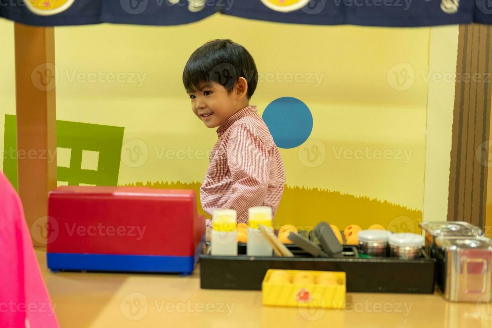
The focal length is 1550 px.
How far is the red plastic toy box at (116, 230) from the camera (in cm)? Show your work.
Endpoints: (47, 227), (203, 231)
Physical size ~ 32.9 cm
Apparent size = sqrt((203 - 47)**2 + (231 - 227)**2) = 156 px
Distance from the camera = focal length * physical size / apparent size = 1550 * 32.9 / 156 = 326.9 cm
